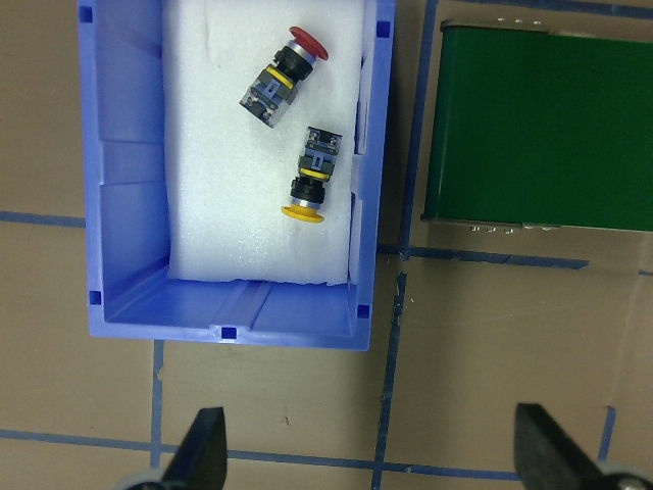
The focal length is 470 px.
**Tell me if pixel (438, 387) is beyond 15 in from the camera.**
Yes.

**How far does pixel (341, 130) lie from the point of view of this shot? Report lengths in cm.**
42.3 cm.

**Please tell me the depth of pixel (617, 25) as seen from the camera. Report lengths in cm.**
43.2 cm.

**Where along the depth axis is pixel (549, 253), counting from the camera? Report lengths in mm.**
471 mm.

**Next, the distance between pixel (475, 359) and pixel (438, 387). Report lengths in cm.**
4.9 cm.

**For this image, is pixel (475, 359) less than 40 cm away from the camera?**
No.

